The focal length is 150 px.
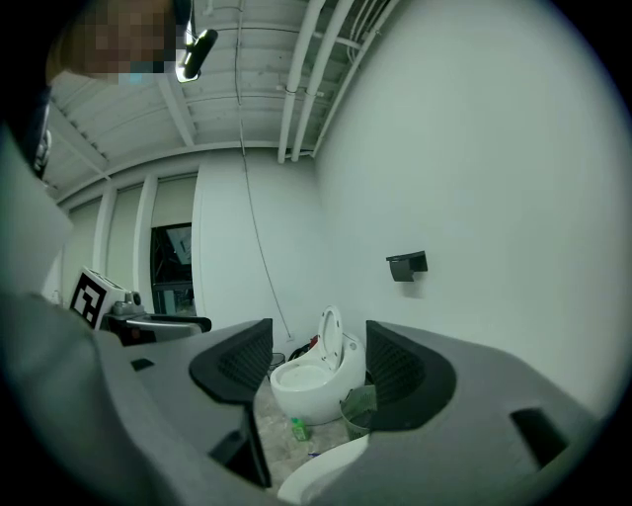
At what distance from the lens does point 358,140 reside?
986mm

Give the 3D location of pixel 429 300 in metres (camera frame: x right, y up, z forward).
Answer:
(0.533, -0.261, 0.601)

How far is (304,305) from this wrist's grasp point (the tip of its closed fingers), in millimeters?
1559

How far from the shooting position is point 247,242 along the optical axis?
150.8 cm

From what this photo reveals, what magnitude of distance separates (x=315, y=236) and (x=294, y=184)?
2.384 ft

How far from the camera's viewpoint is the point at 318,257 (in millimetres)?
1687

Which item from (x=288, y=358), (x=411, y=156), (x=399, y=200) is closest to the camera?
(x=411, y=156)

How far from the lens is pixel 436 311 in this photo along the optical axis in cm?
55.5

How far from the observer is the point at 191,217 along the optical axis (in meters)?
1.492

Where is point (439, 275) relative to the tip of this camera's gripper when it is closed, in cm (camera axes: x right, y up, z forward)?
(54.4, -7.3, 44.2)

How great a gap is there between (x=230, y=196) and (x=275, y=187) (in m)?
0.539

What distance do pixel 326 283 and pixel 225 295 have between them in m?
1.085

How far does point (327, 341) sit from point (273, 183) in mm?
1767

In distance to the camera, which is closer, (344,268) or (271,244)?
(344,268)

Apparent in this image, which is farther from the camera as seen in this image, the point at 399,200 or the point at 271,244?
the point at 271,244

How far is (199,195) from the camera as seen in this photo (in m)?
1.434

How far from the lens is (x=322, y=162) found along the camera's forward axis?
5.554 ft

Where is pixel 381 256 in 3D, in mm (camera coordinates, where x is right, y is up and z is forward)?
(407, -62, 918)

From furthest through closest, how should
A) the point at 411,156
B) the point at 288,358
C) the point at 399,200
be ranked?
the point at 288,358
the point at 399,200
the point at 411,156

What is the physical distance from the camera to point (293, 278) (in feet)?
5.155

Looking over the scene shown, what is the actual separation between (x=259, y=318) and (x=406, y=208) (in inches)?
62.35

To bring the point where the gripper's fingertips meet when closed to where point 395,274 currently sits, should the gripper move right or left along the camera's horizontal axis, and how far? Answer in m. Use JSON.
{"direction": "right", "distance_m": 0.397}

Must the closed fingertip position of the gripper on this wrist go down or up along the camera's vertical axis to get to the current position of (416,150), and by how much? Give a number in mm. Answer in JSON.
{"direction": "up", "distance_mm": 521}

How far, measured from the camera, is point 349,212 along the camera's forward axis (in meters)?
1.252

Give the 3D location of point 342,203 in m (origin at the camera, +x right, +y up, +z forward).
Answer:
(0.220, 0.408, 1.348)

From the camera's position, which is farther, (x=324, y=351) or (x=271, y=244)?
(x=271, y=244)

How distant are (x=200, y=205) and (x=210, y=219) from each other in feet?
0.783
